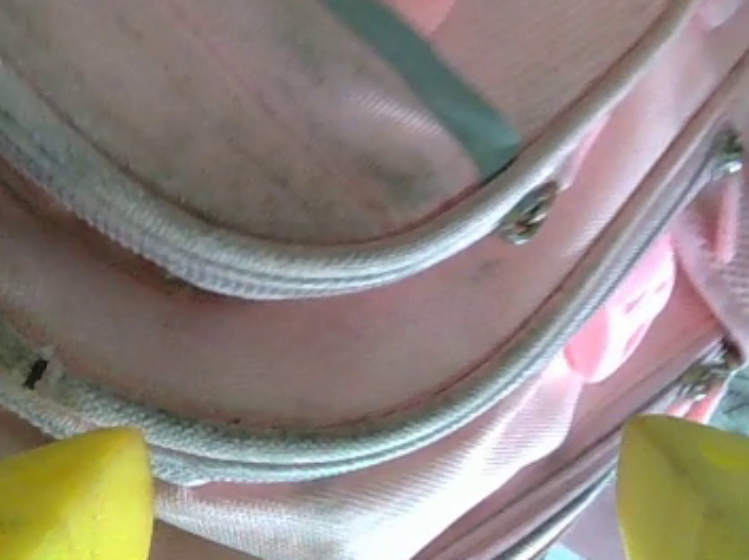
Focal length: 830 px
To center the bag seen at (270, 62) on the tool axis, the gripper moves 2 centimeters left and 3 centimeters up.
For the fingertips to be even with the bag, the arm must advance 4 centimeters.
